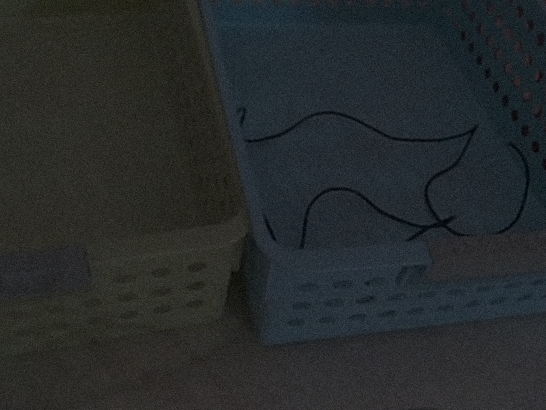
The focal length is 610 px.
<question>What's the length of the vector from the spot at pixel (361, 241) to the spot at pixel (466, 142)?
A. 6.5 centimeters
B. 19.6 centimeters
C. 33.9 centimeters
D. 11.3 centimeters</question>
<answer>D</answer>
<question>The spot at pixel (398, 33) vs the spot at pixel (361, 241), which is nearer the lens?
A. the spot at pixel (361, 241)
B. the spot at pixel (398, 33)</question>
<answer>A</answer>
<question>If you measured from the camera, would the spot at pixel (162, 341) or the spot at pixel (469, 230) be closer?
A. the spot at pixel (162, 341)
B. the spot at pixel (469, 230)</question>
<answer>A</answer>
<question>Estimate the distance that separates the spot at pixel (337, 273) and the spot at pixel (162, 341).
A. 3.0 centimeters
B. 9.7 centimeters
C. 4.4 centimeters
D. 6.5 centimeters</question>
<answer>B</answer>
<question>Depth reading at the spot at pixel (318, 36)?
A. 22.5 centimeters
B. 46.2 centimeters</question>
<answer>B</answer>
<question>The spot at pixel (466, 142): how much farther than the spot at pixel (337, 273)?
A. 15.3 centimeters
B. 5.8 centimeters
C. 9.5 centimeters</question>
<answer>A</answer>
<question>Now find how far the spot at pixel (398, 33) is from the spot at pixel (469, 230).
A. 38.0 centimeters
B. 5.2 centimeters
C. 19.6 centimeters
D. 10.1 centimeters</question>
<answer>C</answer>
